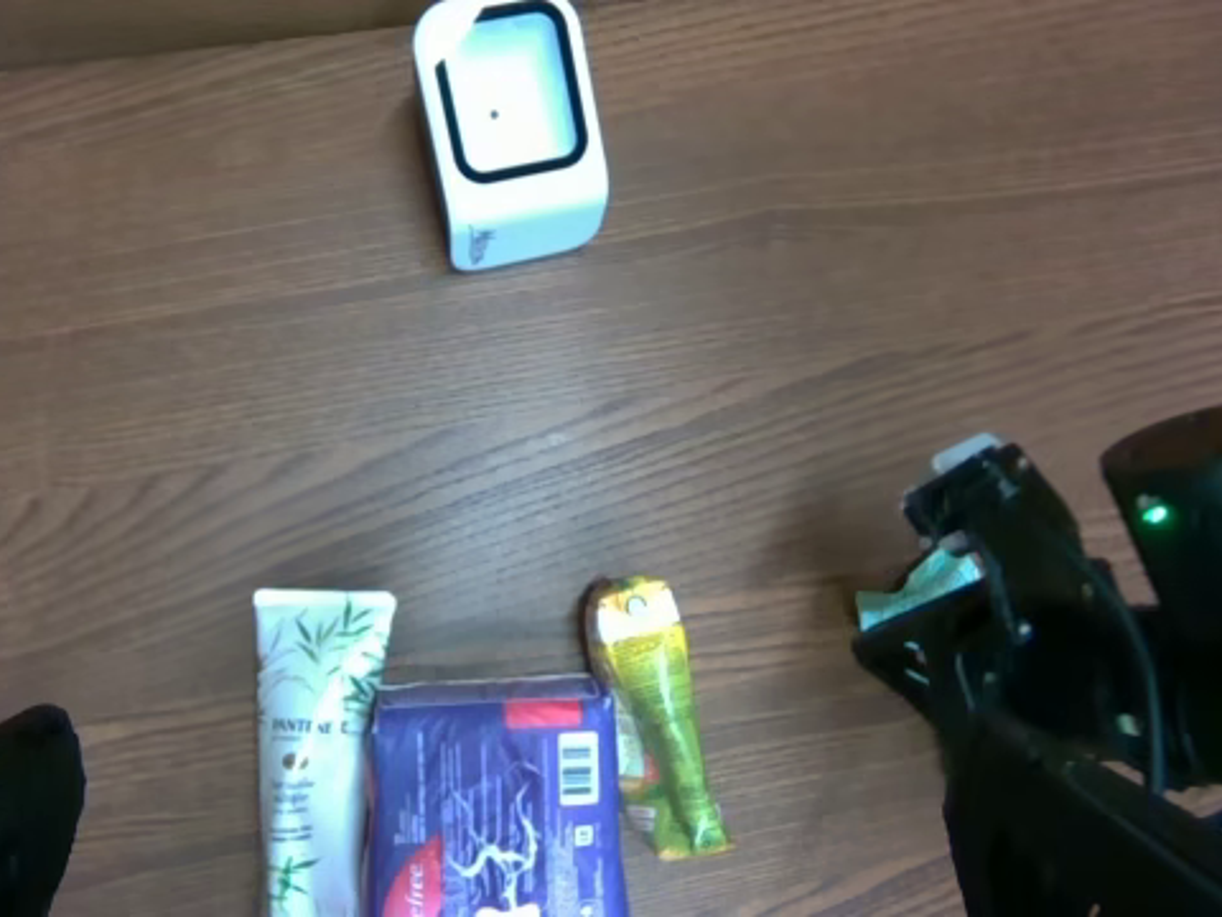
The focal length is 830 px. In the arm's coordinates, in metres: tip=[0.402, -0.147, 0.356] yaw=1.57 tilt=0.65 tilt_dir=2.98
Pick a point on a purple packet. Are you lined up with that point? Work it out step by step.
Purple packet: pixel (492, 750)
Where the gripper would land, going straight down: (412, 643)
Error right in the image ≈ 0.038 m
Error up in the image ≈ -0.047 m
Image right, in the arm's axes = (cos(yaw), sin(yaw)) = (cos(1.57), sin(1.57)) = (0.001, 1.000)
Image up, in the arm's axes = (-sin(yaw), cos(yaw)) = (-1.000, 0.001)
Move = error right × image right + error up × image up = 0.038 × (0.001, 1.000) + (-0.047) × (-1.000, 0.001) = (0.047, 0.038) m
Goal = tip + move = (0.402, -0.147) + (0.047, 0.038) = (0.449, -0.109) m
Length of the move = √(0.047² + 0.038²) = 0.060 m
Lined up (within 0.02 m)? 0.060 ≥ 0.02, so no
